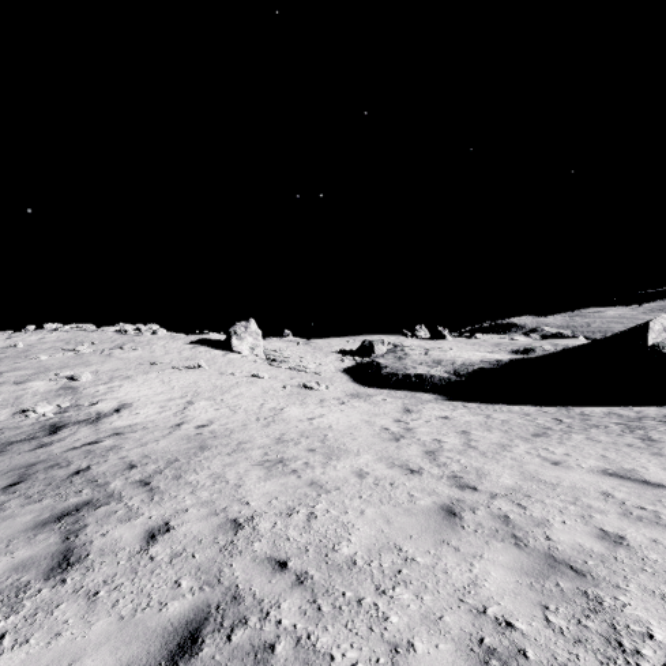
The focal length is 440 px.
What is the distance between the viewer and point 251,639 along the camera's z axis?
143 inches

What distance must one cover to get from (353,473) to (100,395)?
16286 millimetres

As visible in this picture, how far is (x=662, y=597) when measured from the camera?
436cm

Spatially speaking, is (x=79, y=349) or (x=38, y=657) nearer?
(x=38, y=657)

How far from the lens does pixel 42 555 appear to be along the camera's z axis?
5.15m

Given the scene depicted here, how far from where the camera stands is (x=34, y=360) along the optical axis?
29404mm

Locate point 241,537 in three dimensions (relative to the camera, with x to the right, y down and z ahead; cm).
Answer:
(-121, 270, 554)

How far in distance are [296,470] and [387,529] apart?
3268mm

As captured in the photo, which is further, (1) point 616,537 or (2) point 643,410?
(2) point 643,410

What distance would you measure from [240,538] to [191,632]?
69.8 inches

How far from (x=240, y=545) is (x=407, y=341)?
65.9 metres

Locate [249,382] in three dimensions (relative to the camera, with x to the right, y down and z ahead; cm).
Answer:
(-528, 318, 2675)

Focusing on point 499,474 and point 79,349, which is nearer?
point 499,474

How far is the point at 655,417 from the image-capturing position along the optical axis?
19910mm

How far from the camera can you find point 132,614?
3.97 meters

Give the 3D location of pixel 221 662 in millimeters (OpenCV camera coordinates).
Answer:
(-910, 2677, 3368)

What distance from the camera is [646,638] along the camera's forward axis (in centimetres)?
374

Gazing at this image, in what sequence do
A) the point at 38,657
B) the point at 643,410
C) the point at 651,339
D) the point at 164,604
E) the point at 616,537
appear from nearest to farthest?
the point at 38,657, the point at 164,604, the point at 616,537, the point at 643,410, the point at 651,339

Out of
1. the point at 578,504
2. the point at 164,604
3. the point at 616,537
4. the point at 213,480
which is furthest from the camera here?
the point at 213,480

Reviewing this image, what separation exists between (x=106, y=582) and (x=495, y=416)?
17.7 meters

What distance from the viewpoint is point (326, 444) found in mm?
11320

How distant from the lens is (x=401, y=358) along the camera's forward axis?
35.5 m

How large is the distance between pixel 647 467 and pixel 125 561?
31.9 ft
